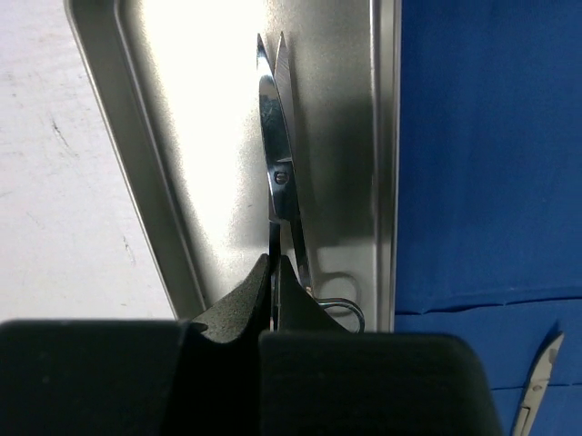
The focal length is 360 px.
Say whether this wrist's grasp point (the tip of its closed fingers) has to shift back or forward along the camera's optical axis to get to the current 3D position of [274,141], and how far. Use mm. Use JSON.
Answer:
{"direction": "back", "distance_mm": 25}

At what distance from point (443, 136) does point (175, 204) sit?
0.11m

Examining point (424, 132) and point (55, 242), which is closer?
point (424, 132)

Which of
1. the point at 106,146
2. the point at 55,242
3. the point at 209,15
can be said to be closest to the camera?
the point at 209,15

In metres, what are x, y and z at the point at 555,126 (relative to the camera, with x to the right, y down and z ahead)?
(0.101, -0.036, 0.134)

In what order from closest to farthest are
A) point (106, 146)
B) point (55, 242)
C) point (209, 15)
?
1. point (209, 15)
2. point (106, 146)
3. point (55, 242)

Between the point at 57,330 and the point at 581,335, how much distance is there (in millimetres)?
235

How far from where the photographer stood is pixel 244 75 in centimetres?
12.8

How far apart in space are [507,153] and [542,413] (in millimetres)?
176

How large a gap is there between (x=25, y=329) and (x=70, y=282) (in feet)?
0.55

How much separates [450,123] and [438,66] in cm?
2.2

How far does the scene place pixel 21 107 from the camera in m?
0.14

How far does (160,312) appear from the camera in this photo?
185 mm

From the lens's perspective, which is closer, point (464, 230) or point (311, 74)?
point (311, 74)

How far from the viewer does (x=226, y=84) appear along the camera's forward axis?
13.0 cm

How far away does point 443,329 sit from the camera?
0.601ft

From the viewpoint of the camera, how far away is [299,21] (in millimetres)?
119

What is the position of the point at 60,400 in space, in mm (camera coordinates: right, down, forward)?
(-20, 15, 30)

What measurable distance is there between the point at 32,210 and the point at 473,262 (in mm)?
202

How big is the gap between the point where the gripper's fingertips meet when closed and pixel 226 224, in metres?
0.03

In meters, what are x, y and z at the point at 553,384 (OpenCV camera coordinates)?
(0.151, 0.094, 0.202)

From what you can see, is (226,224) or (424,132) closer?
(424,132)

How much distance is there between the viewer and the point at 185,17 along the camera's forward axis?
0.392ft

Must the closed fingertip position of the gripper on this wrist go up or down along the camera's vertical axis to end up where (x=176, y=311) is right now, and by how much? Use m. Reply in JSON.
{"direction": "down", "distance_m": 0.023}

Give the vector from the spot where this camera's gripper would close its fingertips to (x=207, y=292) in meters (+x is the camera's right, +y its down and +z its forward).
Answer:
(-0.035, 0.018, 0.027)

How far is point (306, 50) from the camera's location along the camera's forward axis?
0.12 meters

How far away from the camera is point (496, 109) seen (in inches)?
5.16
